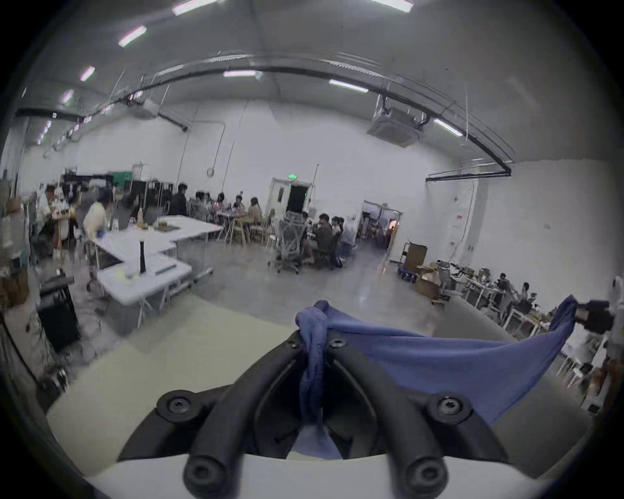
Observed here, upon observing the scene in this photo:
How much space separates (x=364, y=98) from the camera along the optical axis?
14.803 ft

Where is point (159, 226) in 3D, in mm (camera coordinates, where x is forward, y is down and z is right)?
(1716, -281, -1836)

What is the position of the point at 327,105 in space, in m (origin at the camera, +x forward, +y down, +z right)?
(5.603, -5.452, 0.586)

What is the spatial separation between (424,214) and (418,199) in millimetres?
660

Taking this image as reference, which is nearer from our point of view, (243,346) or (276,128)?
(243,346)

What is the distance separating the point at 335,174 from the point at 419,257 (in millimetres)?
4141

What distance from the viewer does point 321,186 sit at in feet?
21.672

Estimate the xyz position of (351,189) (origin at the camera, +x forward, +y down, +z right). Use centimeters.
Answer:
(661.2, -228.3, 148.5)

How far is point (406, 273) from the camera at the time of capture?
5.103m

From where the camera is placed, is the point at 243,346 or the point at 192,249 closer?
the point at 243,346

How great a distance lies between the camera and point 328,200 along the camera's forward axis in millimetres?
6725

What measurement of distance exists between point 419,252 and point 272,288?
441.4 cm

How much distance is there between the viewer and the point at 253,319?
121.2 centimetres

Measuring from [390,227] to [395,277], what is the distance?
112.22 inches

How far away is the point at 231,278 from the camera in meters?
2.744

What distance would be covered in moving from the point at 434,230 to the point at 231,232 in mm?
7696

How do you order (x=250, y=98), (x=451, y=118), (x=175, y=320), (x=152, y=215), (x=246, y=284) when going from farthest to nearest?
(x=250, y=98) → (x=451, y=118) → (x=246, y=284) → (x=152, y=215) → (x=175, y=320)

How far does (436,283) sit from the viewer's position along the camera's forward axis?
3744 millimetres

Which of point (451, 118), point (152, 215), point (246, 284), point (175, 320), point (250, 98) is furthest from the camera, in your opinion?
point (250, 98)

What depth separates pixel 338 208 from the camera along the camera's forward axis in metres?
6.785

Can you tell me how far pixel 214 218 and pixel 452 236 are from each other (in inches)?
348.48

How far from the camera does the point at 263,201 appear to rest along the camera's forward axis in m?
6.728

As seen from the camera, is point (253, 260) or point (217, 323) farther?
point (253, 260)
